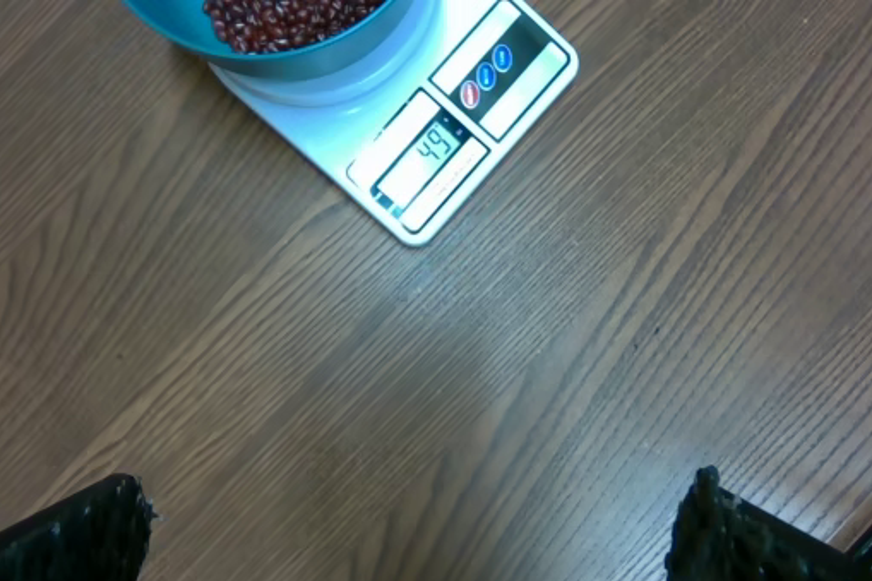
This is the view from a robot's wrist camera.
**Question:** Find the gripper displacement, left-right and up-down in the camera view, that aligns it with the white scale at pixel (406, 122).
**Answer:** 0.7 centimetres to the left and 2.8 centimetres up.

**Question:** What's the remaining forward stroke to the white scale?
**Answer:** 26.6 centimetres or so.

